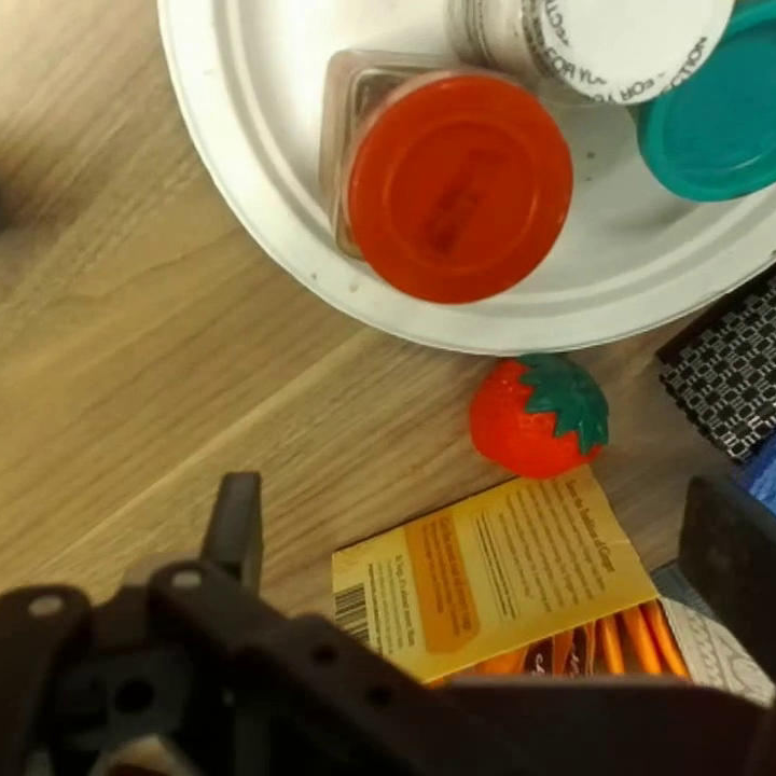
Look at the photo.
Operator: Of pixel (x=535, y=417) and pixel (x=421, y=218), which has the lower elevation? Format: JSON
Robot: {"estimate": "pixel (x=535, y=417)"}
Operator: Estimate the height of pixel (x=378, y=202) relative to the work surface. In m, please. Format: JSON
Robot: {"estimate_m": 0.110}
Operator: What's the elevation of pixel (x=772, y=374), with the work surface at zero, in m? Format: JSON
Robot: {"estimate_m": 0.051}
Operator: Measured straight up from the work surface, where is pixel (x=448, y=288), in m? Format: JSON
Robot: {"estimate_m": 0.110}
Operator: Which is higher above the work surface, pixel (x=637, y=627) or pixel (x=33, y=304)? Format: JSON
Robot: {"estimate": "pixel (x=637, y=627)"}
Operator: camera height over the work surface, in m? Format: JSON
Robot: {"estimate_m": 0.259}
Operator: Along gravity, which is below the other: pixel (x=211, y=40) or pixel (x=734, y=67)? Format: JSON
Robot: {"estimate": "pixel (x=211, y=40)"}
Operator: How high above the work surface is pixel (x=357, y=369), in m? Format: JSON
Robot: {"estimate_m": 0.000}
